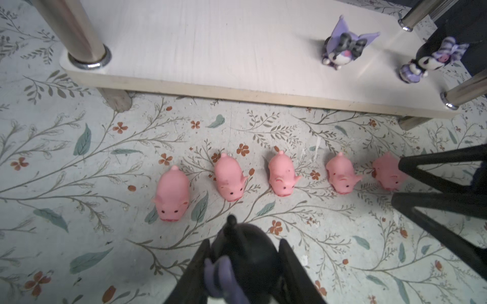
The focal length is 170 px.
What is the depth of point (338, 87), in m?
0.21
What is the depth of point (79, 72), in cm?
14.2
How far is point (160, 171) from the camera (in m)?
0.19
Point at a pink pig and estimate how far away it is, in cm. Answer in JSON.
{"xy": [342, 177], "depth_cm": 21.4}
